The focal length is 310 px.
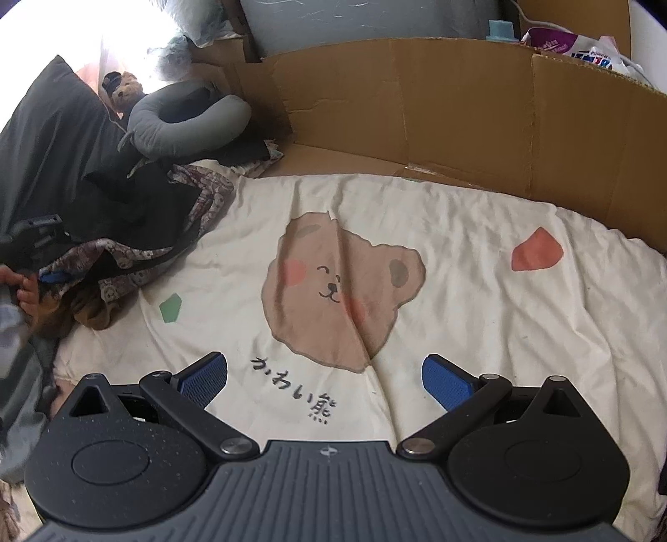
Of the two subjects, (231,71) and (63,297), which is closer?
(63,297)

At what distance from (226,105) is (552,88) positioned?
1.916ft

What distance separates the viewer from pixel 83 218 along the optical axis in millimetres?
384

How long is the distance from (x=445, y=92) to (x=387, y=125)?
128 millimetres

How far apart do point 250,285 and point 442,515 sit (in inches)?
13.73

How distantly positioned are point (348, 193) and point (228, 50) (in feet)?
1.47

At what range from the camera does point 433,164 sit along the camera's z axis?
0.44 m

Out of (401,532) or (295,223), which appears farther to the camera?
(295,223)

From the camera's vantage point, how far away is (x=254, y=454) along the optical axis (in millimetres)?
56

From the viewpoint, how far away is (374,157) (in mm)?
520

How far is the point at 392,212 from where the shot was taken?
382 mm

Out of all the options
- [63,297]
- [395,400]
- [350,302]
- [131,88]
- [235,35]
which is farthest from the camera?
[131,88]

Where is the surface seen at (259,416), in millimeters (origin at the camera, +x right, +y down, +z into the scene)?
(-65, 118, 258)

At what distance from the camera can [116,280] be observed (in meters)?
0.38

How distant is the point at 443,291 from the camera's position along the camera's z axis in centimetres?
29.2

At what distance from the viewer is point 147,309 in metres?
0.38

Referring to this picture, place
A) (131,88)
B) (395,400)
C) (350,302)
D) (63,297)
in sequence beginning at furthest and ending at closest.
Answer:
(131,88), (63,297), (350,302), (395,400)

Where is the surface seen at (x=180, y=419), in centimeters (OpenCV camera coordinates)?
(-3.6, 3.2, 6.4)

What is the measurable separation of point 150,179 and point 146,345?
12.46 inches

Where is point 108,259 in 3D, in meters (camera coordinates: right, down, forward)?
(-0.326, -0.038, 0.369)

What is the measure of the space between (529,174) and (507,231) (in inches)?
3.88

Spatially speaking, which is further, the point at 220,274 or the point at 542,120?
the point at 220,274

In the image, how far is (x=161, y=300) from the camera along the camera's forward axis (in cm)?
39.2
